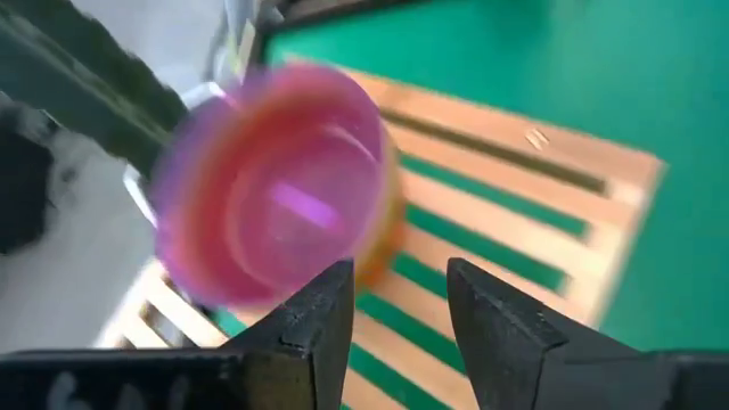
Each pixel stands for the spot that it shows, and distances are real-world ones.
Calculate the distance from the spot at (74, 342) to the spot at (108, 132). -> About 190.8 cm.
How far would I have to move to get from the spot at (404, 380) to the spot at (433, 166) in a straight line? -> About 11.8 cm.
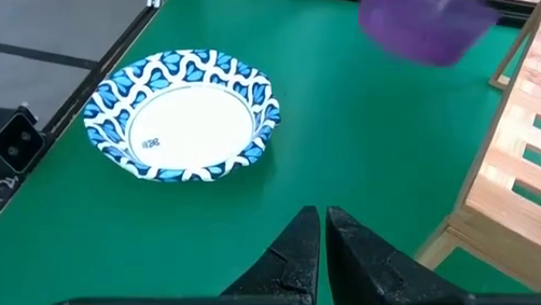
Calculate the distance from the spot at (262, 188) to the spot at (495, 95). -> About 34.7 cm.
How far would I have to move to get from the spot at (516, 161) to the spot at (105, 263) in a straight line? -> About 29.5 cm.
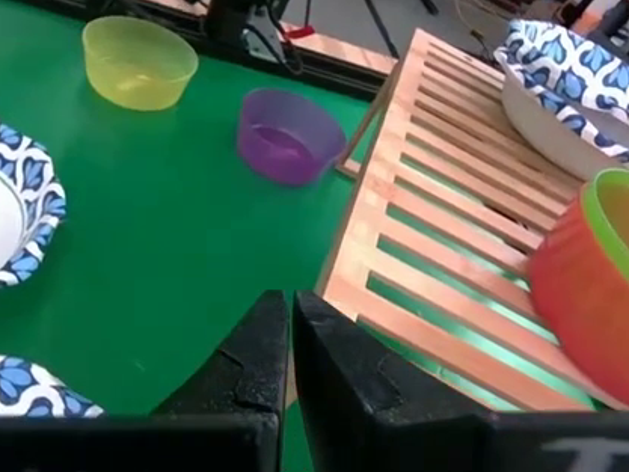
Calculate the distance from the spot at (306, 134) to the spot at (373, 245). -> About 36.1 cm.
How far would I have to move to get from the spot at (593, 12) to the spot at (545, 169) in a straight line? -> About 428.1 cm.
